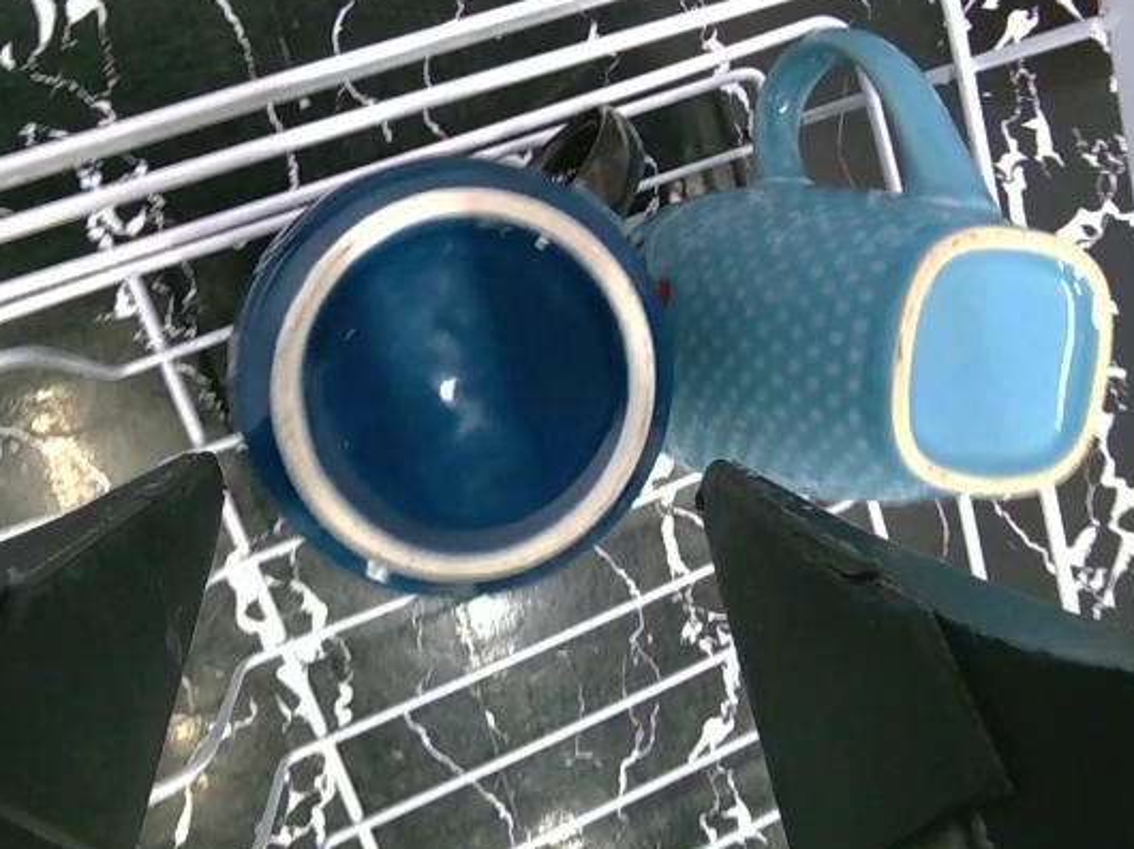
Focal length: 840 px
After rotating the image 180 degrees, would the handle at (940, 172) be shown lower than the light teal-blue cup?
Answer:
yes
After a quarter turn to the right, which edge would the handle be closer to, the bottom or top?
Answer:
bottom
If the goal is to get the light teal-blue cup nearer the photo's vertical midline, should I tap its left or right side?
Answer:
right
